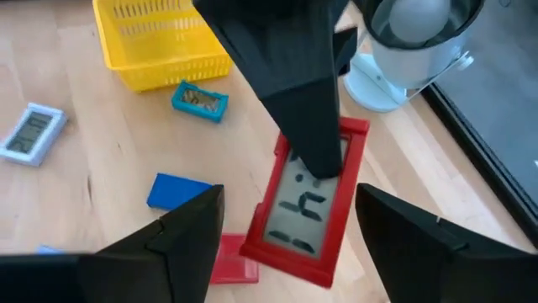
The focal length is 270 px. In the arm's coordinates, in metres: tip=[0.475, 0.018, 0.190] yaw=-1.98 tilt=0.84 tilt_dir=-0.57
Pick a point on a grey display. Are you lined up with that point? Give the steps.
Grey display: pixel (296, 227)
Where the gripper would land if lowered straight down: (294, 197)
Gap right in the image ~ -0.003 m
Gap up in the image ~ -0.014 m
Image right, in the arm's axes = (cos(yaw), sin(yaw)) = (cos(-1.98), sin(-1.98)) = (-0.398, -0.917)
Image up, in the arm's axes = (-sin(yaw), cos(yaw)) = (0.917, -0.398)
Move = gap right * image right + gap up * image up = -0.003 * (-0.398, -0.917) + (-0.014) * (0.917, -0.398) = (-0.012, 0.008) m
New position = tip + move = (0.475, 0.018) + (-0.012, 0.008) = (0.463, 0.026) m
Distance to move = sqrt((-0.012)**2 + 0.008**2) = 0.014 m
Lined up (within 0.02 m)? 0.014 < 0.02, so yes
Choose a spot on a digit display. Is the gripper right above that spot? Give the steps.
Digit display: pixel (193, 97)
Where the gripper would land if lowered straight down: (294, 197)
Gap right in the image ~ -0.073 m
Gap up in the image ~ 0.179 m
Image right, in the arm's axes = (cos(yaw), sin(yaw)) = (cos(-1.98), sin(-1.98)) = (-0.398, -0.917)
Image up, in the arm's axes = (-sin(yaw), cos(yaw)) = (0.917, -0.398)
Move = gap right * image right + gap up * image up = -0.073 * (-0.398, -0.917) + 0.179 * (0.917, -0.398) = (0.193, -0.004) m
New position = tip + move = (0.475, 0.018) + (0.193, -0.004) = (0.668, 0.014) m
Distance to move = sqrt(0.193**2 + (-0.004)**2) = 0.193 m
Lined up (within 0.02 m)? 0.193 >= 0.02, so no
